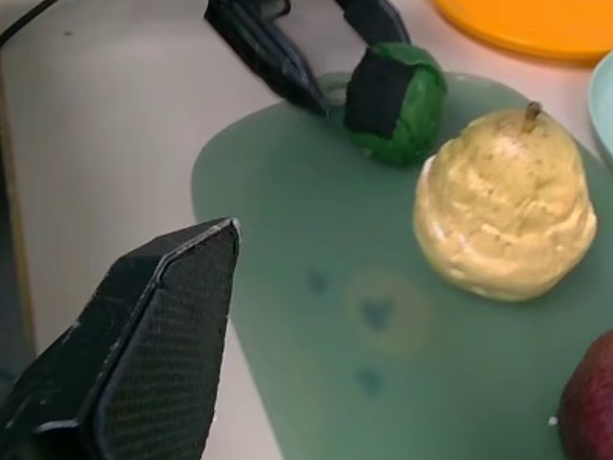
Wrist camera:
A grasp on the pale yellow ridged cone requires a jaw opening of about 7cm.
Along the camera's viewing axis, the pale yellow ridged cone is 23cm out.
